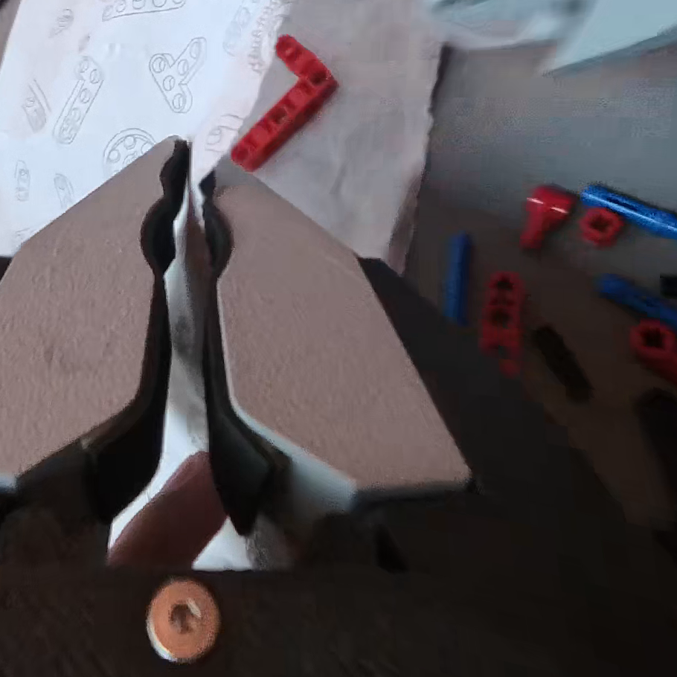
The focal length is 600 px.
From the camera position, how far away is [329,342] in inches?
3.36

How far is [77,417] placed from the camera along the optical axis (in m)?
0.069

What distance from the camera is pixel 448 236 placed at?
0.545ft

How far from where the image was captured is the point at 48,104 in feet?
0.504

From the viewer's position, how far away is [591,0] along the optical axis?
0.341ft

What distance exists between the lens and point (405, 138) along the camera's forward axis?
0.528 ft

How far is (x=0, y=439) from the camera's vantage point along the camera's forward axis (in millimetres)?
65

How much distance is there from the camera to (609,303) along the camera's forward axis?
156 mm

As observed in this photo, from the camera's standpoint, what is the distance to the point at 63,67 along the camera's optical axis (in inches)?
5.94

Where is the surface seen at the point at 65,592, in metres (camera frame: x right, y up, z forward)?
(-0.024, -0.021, 0.054)
